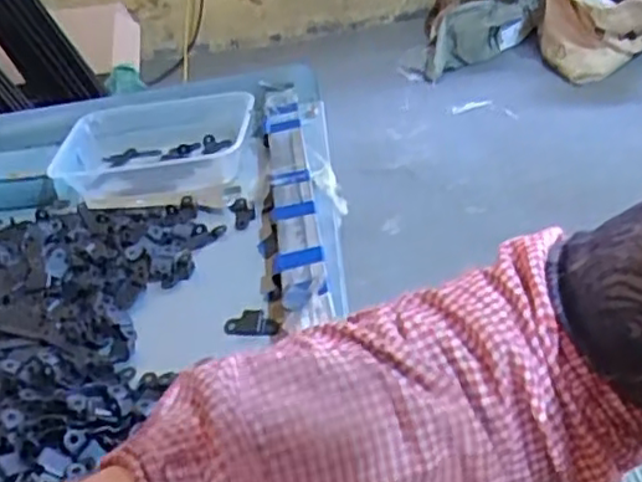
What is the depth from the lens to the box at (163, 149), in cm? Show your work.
Edge pixels: (49, 166), (246, 139)
Actual size across the view ≈ 17.5 cm
Size in the image = √((246 − 49)² + (166 − 139)²) = 199 px
Focal length ≈ 780 px
Distance from the camera = focal length × actual size / size in the image = 780 × 17.5 / 199 = 68.6 cm
